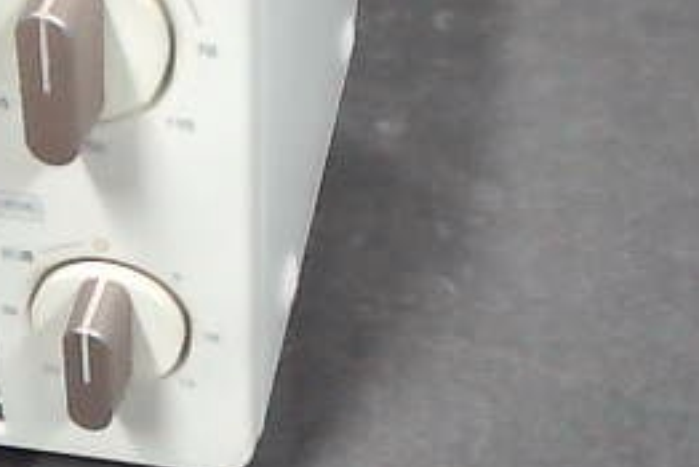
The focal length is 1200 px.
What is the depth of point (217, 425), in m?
0.294
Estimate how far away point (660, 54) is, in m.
0.505
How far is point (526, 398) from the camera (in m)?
0.364
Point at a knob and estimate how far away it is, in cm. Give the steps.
Pixel: (76, 28)
Edges: (9, 73), (158, 3)
Size in pixels = sqrt((158 - 9)^2 + (73 - 3)^2) = 165 px
True size: about 2.9 cm
Distance = focal length * true size / size in pixels = 1200 * 2.9 / 165 = 21.1 cm
